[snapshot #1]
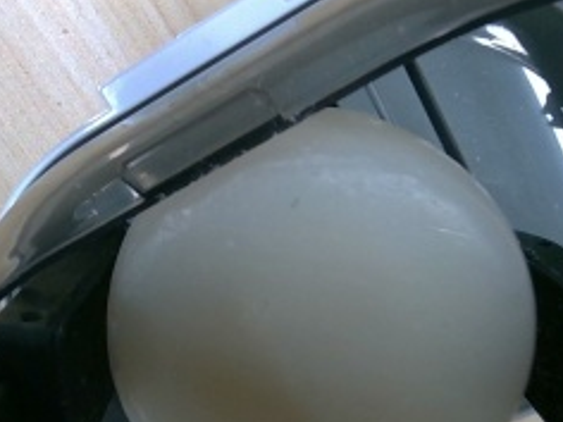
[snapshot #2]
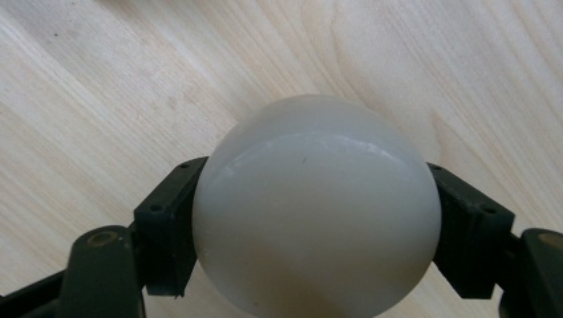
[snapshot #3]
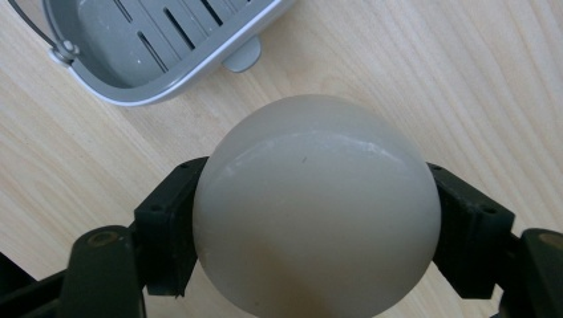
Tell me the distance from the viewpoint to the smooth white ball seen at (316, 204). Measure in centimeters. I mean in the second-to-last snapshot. 6.8 cm.
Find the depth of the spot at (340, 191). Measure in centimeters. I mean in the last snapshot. 6.8 cm.
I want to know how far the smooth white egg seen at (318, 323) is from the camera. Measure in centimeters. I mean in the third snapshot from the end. 7.0 cm.
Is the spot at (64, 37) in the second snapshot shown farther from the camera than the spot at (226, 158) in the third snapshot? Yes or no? Yes.
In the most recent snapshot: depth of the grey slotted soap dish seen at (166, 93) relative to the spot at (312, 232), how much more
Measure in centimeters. 4.4 cm.
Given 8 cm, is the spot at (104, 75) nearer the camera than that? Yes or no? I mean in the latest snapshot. No.
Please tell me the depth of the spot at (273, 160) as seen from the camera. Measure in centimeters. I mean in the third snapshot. 6.6 cm.
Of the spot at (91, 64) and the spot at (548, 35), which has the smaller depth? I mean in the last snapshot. The spot at (91, 64).
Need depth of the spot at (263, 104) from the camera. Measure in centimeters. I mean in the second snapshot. 13.8 cm.
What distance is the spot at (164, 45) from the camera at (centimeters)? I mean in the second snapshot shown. 13.0 cm.
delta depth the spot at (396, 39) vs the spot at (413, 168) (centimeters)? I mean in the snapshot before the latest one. 5.8 cm.
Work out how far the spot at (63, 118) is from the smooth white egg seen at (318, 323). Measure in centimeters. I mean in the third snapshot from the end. 9.8 cm.
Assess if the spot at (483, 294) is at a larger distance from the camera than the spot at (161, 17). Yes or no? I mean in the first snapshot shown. No.
